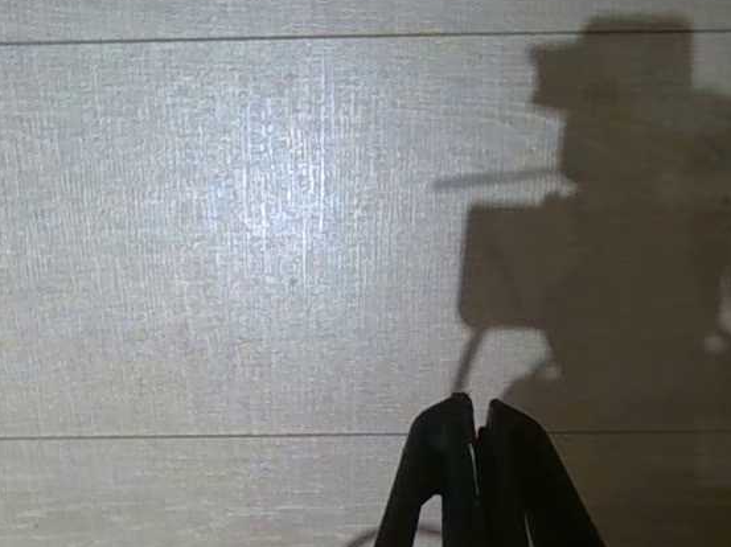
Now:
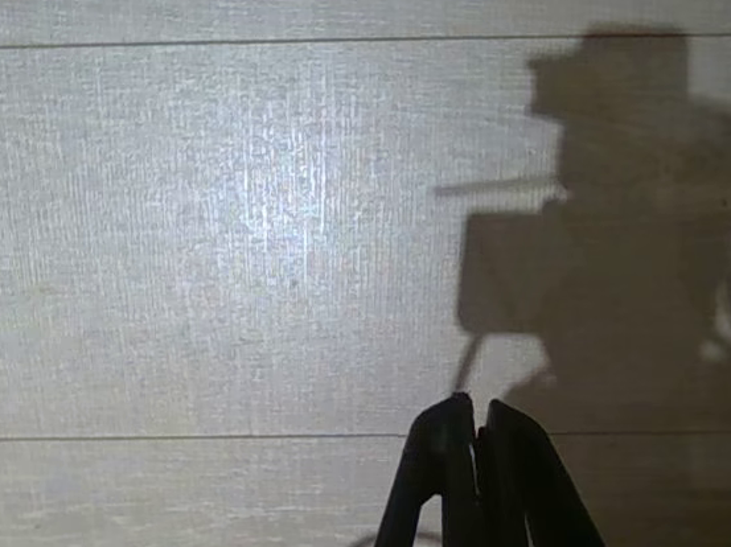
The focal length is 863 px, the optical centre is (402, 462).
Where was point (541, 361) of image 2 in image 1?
[543, 355]
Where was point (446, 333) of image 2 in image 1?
[446, 331]
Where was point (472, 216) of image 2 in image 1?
[473, 212]
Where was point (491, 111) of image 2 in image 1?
[491, 108]
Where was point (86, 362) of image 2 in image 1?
[85, 361]
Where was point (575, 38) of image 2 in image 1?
[576, 34]
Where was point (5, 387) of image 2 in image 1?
[4, 386]
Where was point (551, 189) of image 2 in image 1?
[553, 185]
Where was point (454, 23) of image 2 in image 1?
[454, 18]
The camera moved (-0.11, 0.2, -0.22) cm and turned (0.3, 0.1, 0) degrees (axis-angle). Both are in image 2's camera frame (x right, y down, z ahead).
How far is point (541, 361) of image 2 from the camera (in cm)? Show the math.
Same point in image 1: (543, 355)
Lens distortion: small
Without the rotation = (543, 355) rotated by (-0.3, -0.1, 0) degrees = (541, 360)
Parallax in y = 360 - 361 = -1 px, too small to triangulate
Estimated depth ≈ 45.3 cm
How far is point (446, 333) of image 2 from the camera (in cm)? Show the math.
Same point in image 1: (446, 331)
Lens distortion: small
Without the rotation = (446, 331) rotated by (-0.3, -0.1, 0) degrees = (444, 336)
Parallax in y = 336 - 333 = 3 px, too small to triangulate
Estimated depth ≈ 44.9 cm
